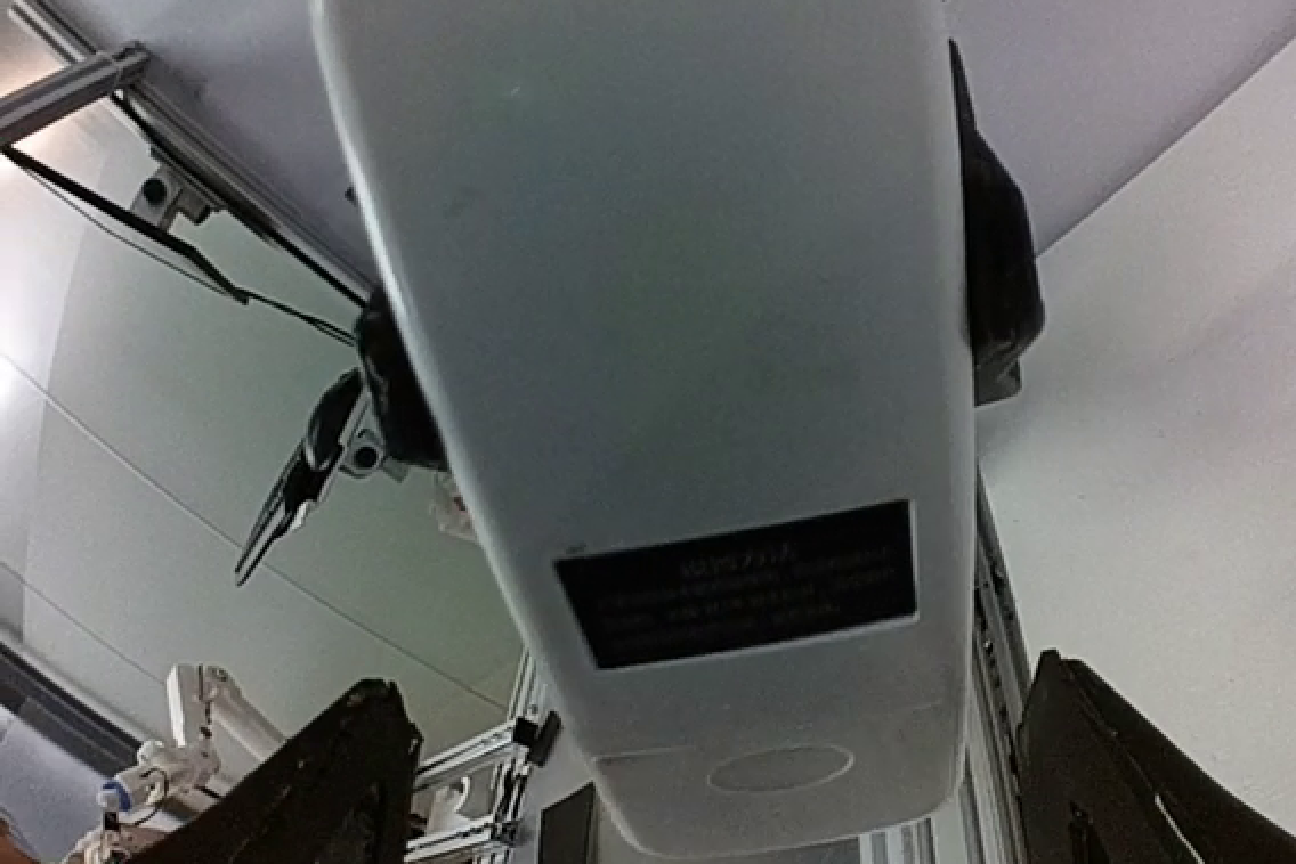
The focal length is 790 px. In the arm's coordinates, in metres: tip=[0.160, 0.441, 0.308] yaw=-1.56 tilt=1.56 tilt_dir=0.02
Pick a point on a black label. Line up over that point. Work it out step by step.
Black label: at (829, 573)
Spot straight below the gripper: (708, 729)
Offset right in the picture ≈ 0.031 m
Offset up in the picture ≈ -0.001 m
Picture right, in the arm's axes = (cos(yaw), sin(yaw)) = (cos(-1.56), sin(-1.56)) = (0.011, -1.000)
Picture up, in the arm's axes = (-sin(yaw), cos(yaw)) = (1.000, 0.011)
Move = offset right × picture right + offset up × picture up = 0.031 × (0.011, -1.000) + (-0.001) × (1.000, 0.011) = (-0.001, -0.031) m
Target = tip + move = (0.160, 0.441) + (-0.001, -0.031) = (0.159, 0.410) m
Length of the move = √((-0.001)² + (-0.031)²) = 0.031 m
Lined up before the move (within 0.02 m)? 0.031 ≥ 0.02, so no
